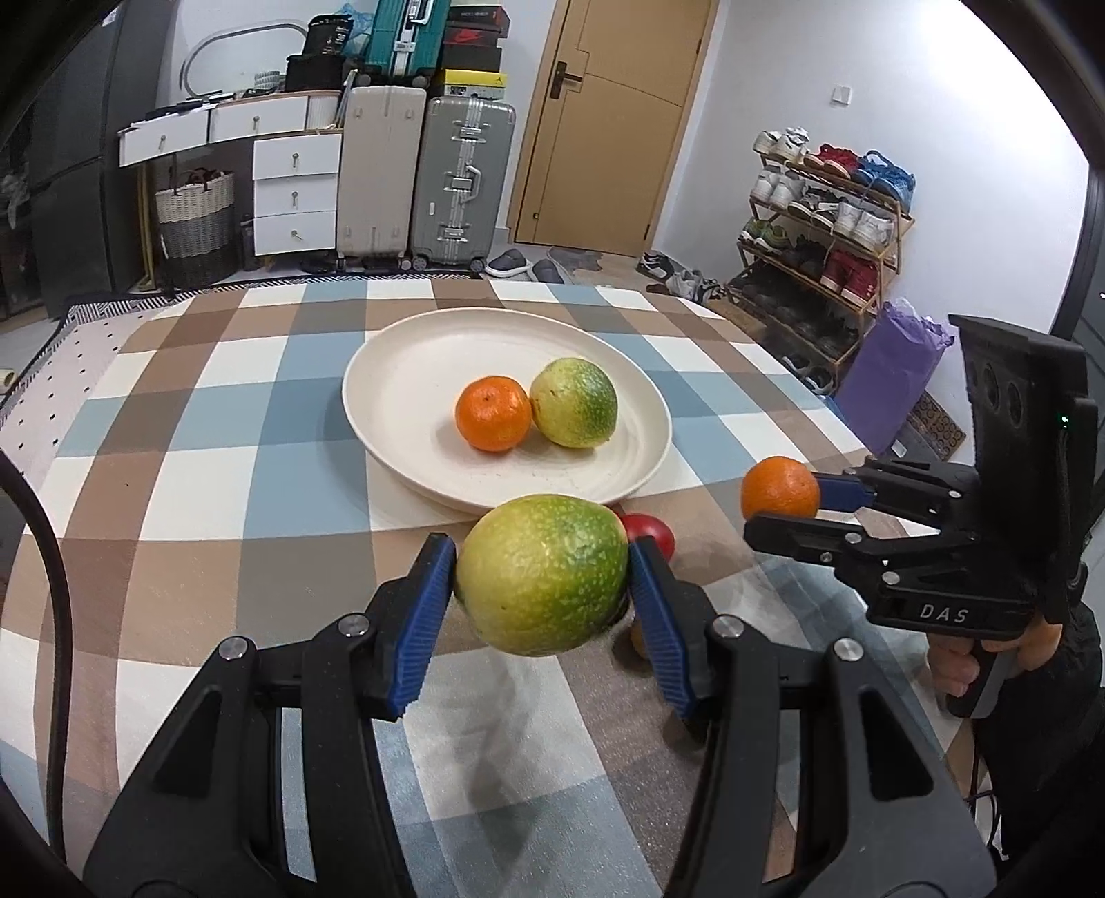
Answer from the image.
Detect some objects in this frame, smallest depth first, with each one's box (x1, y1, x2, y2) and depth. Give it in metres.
- red fruit: [621, 513, 675, 561], 0.184 m
- white plate: [343, 308, 672, 510], 0.260 m
- purple bag: [834, 298, 954, 454], 1.001 m
- red shoe: [818, 144, 859, 178], 1.008 m
- red shoe: [842, 256, 878, 306], 1.089 m
- white drawer cabinet: [253, 133, 342, 182], 1.134 m
- gray suitcase: [337, 86, 426, 260], 1.158 m
- red shoe: [820, 250, 852, 293], 1.171 m
- white drawer cabinet: [254, 175, 338, 217], 1.242 m
- gray suitcase: [411, 97, 515, 273], 1.298 m
- white drawer cabinet: [253, 211, 336, 256], 1.326 m

